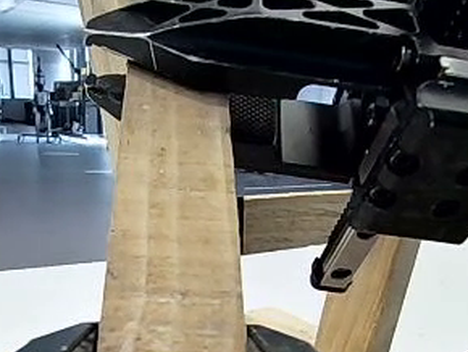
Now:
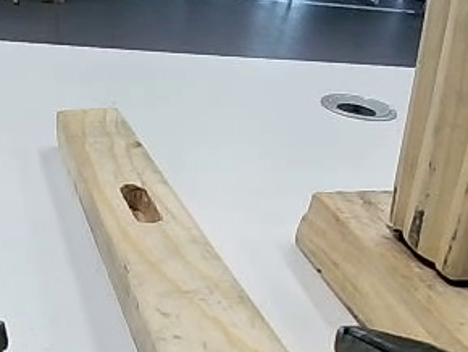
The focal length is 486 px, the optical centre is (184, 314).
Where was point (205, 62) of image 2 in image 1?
[42, 275]
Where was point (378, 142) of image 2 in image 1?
hidden
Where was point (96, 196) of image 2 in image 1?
out of view
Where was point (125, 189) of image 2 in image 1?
out of view
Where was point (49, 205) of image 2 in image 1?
out of view
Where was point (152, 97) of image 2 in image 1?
out of view
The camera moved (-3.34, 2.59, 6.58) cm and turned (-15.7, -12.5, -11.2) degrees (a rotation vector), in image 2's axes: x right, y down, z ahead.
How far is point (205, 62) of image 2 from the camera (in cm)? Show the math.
Match in image 1: (42, 275)
Lens distortion: small
Without the rotation = (42, 275) rotated by (15.7, 12.5, 11.2) degrees = (170, 121)
Shift in y = 121 - 62 = 59 px
Pixels from centre = 121 - 314 = -193 px
Depth = (focal length × move down - pixels from centre × move ahead) / shift = (486 × 2.59 - (-193) × 6.58) / 59 = (1258.74 - (-1269.94)) / 59 = 2528.68 / 59 = 42.9 cm
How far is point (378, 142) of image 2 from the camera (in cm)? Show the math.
Match in image 1: hidden, so can't triangulate
Depth ≈ 32.9 cm
